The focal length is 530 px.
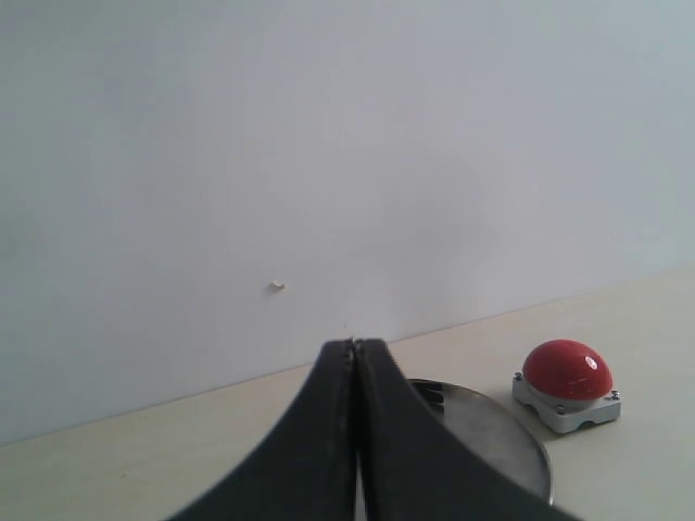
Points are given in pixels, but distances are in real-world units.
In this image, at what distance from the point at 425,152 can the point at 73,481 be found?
0.544 m

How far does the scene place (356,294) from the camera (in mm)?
720

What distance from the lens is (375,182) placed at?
0.679 meters

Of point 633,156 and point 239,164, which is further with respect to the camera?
point 633,156

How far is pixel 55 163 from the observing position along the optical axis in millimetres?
555

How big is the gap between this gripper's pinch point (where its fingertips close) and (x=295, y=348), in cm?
61.1

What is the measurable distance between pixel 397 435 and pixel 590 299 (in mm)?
846

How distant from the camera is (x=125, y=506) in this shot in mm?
523

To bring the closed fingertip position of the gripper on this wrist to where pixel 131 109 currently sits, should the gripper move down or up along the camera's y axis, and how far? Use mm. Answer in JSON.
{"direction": "up", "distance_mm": 165}

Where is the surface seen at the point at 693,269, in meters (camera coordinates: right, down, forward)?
(0.581, 0.056, 0.903)

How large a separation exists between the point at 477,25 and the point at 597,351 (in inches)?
17.36

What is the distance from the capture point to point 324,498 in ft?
0.204

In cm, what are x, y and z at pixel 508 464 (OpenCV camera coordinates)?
(15.7, 21.9, 51.8)

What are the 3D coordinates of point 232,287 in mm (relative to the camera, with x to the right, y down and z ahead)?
(-139, 63, 659)

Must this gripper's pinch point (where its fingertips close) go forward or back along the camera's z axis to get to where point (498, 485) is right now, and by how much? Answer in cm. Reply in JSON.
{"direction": "back", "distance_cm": 5.5}

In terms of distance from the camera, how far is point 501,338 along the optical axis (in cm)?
74.6

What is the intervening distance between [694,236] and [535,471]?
607 mm

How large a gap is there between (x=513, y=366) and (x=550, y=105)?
13.83 inches

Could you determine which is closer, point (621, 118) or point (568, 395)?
point (568, 395)

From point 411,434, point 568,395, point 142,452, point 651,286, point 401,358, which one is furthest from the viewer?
point 651,286

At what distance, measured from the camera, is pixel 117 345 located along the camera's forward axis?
634mm

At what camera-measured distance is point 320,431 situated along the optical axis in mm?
80

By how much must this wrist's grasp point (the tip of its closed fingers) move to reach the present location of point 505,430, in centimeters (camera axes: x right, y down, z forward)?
(16.4, 16.9, 43.9)

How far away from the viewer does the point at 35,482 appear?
1.850ft

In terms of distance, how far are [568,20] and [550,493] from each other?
1.850 ft

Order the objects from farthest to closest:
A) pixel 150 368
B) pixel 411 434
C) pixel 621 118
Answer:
pixel 621 118 > pixel 150 368 > pixel 411 434

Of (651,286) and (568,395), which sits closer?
(568,395)
